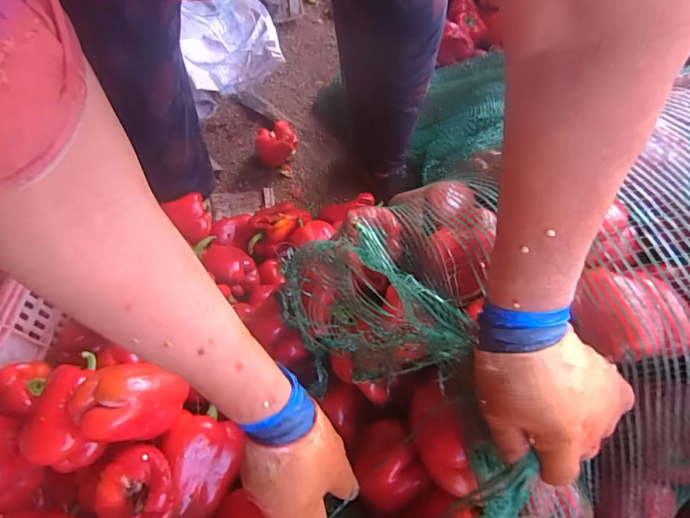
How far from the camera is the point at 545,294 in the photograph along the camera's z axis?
296mm

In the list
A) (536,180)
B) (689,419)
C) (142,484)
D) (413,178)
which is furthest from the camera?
(413,178)

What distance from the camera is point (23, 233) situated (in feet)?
0.674

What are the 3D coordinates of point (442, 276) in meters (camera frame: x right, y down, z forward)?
(0.093, 0.017, 0.399)

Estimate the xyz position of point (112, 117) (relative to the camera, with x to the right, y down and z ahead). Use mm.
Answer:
(-141, -85, 240)

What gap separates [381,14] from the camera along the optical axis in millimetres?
612

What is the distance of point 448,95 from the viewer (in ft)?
3.154

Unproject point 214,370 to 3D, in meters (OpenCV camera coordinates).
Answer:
(-0.094, 0.080, 0.289)

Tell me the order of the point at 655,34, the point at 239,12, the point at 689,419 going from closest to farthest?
1. the point at 655,34
2. the point at 689,419
3. the point at 239,12

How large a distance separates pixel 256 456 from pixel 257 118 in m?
0.899

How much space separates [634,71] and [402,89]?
531 mm

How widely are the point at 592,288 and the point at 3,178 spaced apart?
0.403 metres

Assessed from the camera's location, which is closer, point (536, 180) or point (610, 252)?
point (536, 180)

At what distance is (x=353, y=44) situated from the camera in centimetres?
69.8

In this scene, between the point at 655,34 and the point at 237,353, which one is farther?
the point at 237,353

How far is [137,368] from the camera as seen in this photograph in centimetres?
40.6

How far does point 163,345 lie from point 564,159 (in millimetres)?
277

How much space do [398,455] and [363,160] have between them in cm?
69.6

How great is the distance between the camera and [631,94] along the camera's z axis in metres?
0.227

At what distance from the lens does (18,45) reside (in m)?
0.166

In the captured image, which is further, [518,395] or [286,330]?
[286,330]

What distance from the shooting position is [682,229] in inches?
13.69

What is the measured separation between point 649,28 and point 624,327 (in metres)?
0.219
